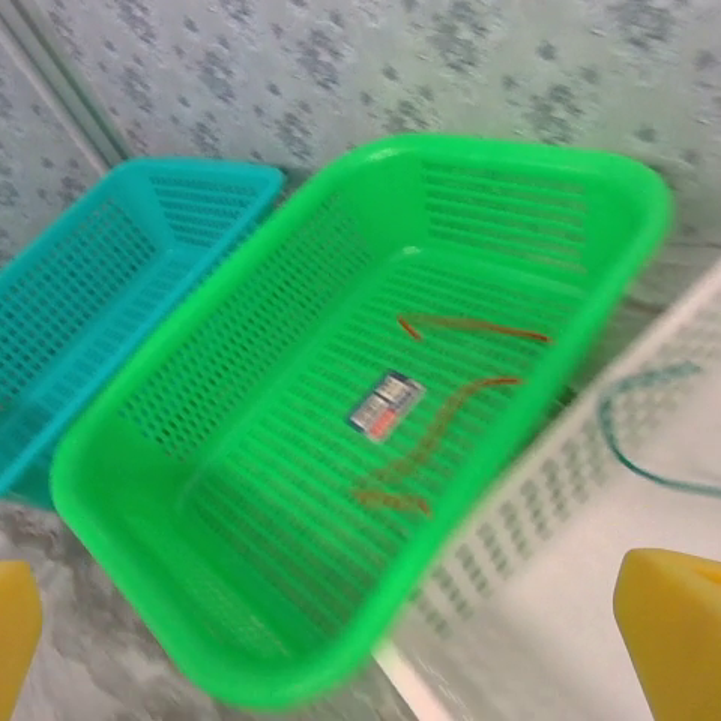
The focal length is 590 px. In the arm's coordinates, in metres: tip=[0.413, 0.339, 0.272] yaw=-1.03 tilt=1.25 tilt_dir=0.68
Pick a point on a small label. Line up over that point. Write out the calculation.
Small label: pixel (397, 394)
Where the gripper would land: below the image
Error right in the image ≈ -0.034 m
Error up in the image ≈ 0.241 m
Image right, in the arm's axes = (cos(yaw), sin(yaw)) = (cos(-1.03), sin(-1.03)) = (0.515, -0.857)
Image up, in the arm's axes = (-sin(yaw), cos(yaw)) = (0.857, 0.515)
Move = error right × image right + error up × image up = -0.034 × (0.515, -0.857) + 0.241 × (0.857, 0.515) = (0.189, 0.153) m
New position = tip + move = (0.413, 0.339) + (0.189, 0.153) = (0.602, 0.492) m
Distance to move = √(0.189² + 0.153²) = 0.243 m
Lined up before the move (within 0.02 m)? 0.243 ≥ 0.02, so no
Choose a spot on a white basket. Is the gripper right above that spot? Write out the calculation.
White basket: pixel (506, 634)
Where the gripper would land: below the image
Error right in the image ≈ 0.004 m
Error up in the image ≈ 0.071 m
Image right, in the arm's axes = (cos(yaw), sin(yaw)) = (cos(-1.03), sin(-1.03)) = (0.515, -0.857)
Image up, in the arm's axes = (-sin(yaw), cos(yaw)) = (0.857, 0.515)
Move = error right × image right + error up × image up = 0.004 × (0.515, -0.857) + 0.071 × (0.857, 0.515) = (0.063, 0.033) m
New position = tip + move = (0.413, 0.339) + (0.063, 0.033) = (0.476, 0.372) m
Distance to move = √(0.063² + 0.033²) = 0.071 m
Lined up (within 0.02 m)? 0.071 ≥ 0.02, so no
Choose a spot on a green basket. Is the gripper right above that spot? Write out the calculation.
Green basket: pixel (217, 469)
Where the gripper would land: below the image
Error right in the image ≈ -0.178 m
Error up in the image ≈ 0.214 m
Image right, in the arm's axes = (cos(yaw), sin(yaw)) = (cos(-1.03), sin(-1.03)) = (0.515, -0.857)
Image up, in the arm's axes = (-sin(yaw), cos(yaw)) = (0.857, 0.515)
Move = error right × image right + error up × image up = -0.178 × (0.515, -0.857) + 0.214 × (0.857, 0.515) = (0.092, 0.263) m
New position = tip + move = (0.413, 0.339) + (0.092, 0.263) = (0.505, 0.602) m
Distance to move = √(0.092² + 0.263²) = 0.279 m
Lined up (within 0.02 m)? 0.279 ≥ 0.02, so no
